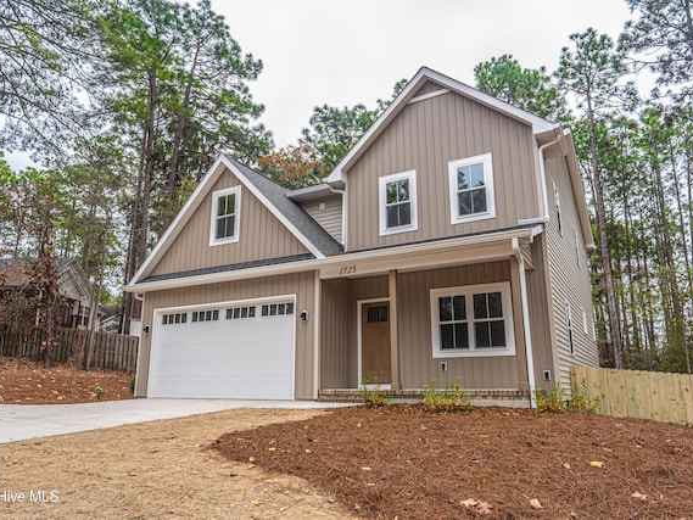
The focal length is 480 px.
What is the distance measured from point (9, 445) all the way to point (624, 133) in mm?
23223

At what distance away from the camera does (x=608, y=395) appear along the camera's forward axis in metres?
9.61

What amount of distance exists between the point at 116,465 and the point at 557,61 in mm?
19170

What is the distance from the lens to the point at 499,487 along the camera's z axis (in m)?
3.53

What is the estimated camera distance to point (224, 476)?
388 cm

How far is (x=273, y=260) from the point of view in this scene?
10.8 metres

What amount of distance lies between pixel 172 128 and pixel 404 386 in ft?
66.1

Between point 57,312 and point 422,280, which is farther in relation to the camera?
point 57,312

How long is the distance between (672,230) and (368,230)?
18.7 meters

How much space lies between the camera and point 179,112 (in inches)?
886

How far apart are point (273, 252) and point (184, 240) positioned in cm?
300

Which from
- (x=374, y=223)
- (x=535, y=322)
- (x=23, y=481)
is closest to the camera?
(x=23, y=481)

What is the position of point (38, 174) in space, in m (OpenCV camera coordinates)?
(-15.94, -4.41, 24.54)

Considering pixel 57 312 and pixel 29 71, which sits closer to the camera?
pixel 29 71

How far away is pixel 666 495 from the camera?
12.0 ft

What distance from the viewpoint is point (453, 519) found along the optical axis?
9.87 feet

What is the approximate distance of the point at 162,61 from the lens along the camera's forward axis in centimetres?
2197

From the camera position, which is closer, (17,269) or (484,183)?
(484,183)

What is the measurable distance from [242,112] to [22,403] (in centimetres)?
1874

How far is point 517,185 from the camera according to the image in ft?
31.4

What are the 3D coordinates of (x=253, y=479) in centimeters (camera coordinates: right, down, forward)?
(-74, 175, 382)

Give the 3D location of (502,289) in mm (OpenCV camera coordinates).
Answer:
(3034, 570, 9420)

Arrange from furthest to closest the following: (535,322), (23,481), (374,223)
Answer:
(374,223)
(535,322)
(23,481)
